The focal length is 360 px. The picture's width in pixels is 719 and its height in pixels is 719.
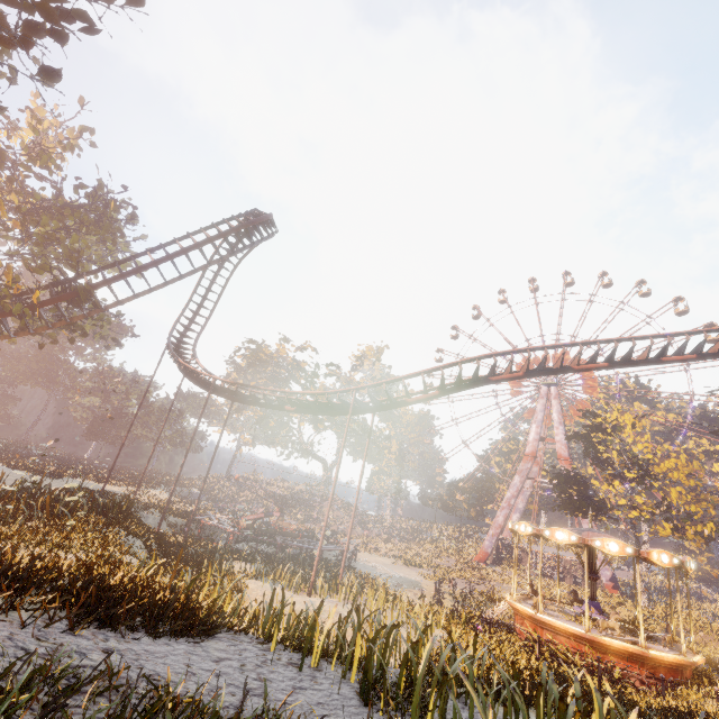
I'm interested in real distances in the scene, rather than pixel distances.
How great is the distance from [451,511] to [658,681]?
2450 inches

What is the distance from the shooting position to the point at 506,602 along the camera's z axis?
19.1 m

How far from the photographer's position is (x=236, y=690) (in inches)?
175

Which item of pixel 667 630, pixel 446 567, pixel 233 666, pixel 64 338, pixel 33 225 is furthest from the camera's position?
pixel 64 338

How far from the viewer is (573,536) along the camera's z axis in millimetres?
16297

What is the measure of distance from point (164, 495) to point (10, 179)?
2906cm

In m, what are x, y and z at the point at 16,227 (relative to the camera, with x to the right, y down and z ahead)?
(-16.50, -6.35, 17.28)

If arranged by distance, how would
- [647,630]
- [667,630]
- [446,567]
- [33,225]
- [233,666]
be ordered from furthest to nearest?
[446,567], [33,225], [647,630], [667,630], [233,666]

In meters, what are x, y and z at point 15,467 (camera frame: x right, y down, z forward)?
(-27.70, 8.72, 28.92)

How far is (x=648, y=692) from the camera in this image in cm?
1270

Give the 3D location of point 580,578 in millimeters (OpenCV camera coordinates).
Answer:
(27191, 26915, 44281)

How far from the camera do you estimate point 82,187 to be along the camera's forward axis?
66.6 ft

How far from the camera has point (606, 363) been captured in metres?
18.7

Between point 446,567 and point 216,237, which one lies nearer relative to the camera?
point 216,237

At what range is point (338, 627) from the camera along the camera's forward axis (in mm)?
7094

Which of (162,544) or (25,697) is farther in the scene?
(162,544)

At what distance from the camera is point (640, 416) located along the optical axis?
38.8 metres

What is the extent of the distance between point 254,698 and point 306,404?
17.8 meters

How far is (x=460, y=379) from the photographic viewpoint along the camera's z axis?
59.0ft

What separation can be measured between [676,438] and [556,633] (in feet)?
211

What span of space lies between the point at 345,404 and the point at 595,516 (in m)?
31.7

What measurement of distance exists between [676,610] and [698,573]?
2952 cm

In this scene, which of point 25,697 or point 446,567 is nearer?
point 25,697
